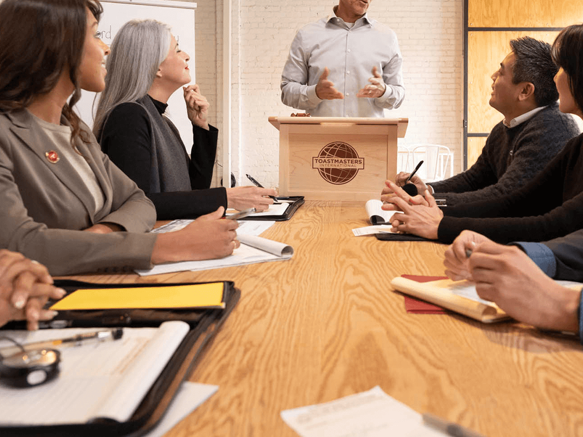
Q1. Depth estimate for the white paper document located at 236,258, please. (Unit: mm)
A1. Roughly 1379 mm.

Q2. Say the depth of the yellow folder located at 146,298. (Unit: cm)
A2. Roughly 110.1 cm.

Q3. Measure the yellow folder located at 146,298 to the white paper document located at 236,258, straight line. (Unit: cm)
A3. Roughly 29.0 cm.

